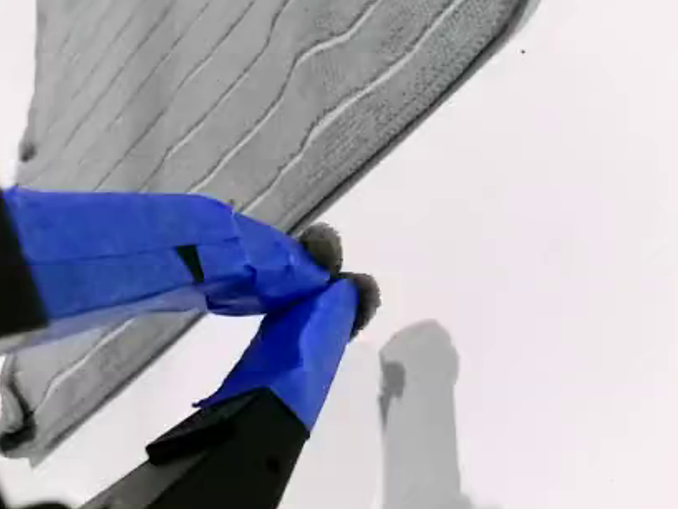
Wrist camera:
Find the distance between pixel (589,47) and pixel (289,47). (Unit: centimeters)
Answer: About 10.8cm.
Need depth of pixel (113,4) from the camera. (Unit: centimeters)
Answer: About 36.7cm.
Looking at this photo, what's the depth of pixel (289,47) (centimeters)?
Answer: About 22.5cm.
